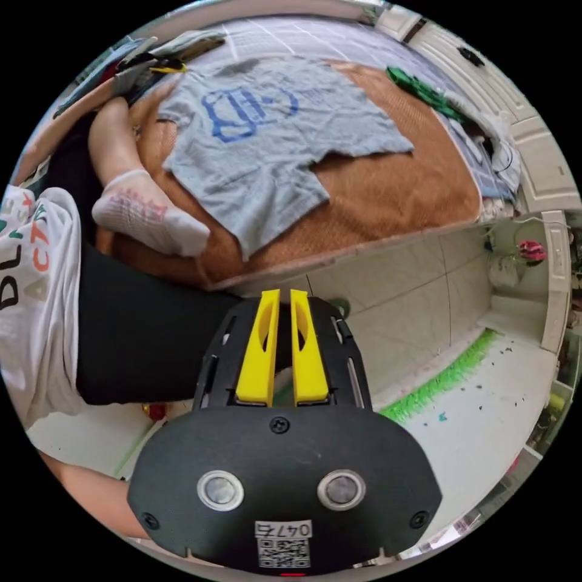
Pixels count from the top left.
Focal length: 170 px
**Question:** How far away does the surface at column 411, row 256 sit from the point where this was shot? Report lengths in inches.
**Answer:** 40.3 in

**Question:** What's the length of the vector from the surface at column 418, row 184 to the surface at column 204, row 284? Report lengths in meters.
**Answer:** 0.585 m

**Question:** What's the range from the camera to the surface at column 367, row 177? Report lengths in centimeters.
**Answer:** 30.7 cm

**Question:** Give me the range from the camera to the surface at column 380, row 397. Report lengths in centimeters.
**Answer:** 110.2 cm

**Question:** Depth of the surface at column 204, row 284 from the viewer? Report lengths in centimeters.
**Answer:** 29.9 cm

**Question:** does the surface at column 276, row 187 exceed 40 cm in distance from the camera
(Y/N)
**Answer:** N

